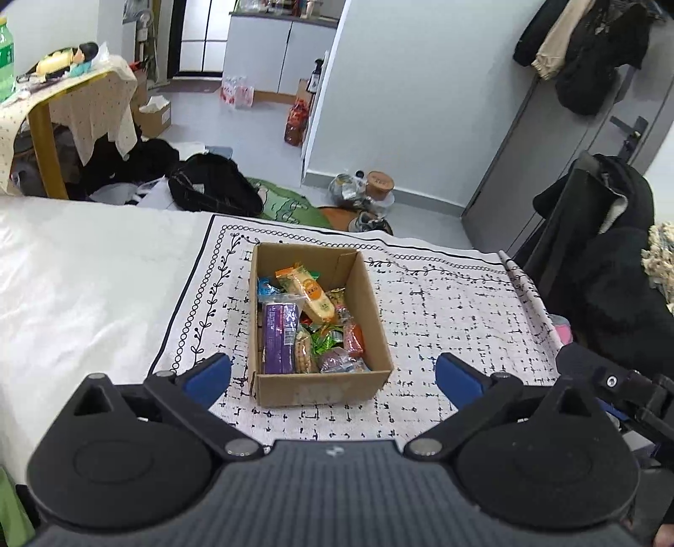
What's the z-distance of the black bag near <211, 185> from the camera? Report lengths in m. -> 1.009 m.
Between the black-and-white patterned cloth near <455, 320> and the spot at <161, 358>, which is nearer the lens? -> The spot at <161, 358>.
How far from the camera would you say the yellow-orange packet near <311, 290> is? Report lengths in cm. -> 41.8 cm.
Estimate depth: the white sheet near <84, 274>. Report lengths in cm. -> 40.0 cm.
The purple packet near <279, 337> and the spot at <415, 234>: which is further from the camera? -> The spot at <415, 234>.
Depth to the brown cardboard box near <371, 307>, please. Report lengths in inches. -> 15.5 in.
